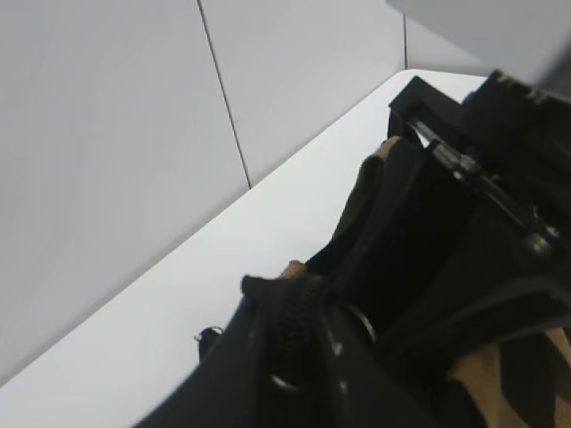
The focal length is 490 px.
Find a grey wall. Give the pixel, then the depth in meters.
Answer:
(109,126), 0.447 meters

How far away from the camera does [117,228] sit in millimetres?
486

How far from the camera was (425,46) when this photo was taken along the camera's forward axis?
77.1cm

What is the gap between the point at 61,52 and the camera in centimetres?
39.7

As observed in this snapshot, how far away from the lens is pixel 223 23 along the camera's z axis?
1.667 ft

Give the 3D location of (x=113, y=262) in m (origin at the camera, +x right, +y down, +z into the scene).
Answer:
(-0.174, 0.049, 0.494)

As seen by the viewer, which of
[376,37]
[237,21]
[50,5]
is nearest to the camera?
[50,5]

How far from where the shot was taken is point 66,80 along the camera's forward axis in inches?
16.01

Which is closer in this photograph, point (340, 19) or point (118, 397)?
point (118, 397)

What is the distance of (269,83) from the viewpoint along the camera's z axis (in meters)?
0.584

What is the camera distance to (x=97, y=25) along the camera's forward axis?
411 millimetres

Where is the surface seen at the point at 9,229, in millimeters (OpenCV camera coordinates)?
(-229, 13, 408)

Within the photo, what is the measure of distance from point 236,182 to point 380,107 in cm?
24.3

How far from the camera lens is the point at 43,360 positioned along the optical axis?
0.452 meters

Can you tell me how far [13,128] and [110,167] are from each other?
0.303 feet

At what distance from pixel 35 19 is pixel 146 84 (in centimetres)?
11.0

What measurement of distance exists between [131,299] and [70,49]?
240 millimetres
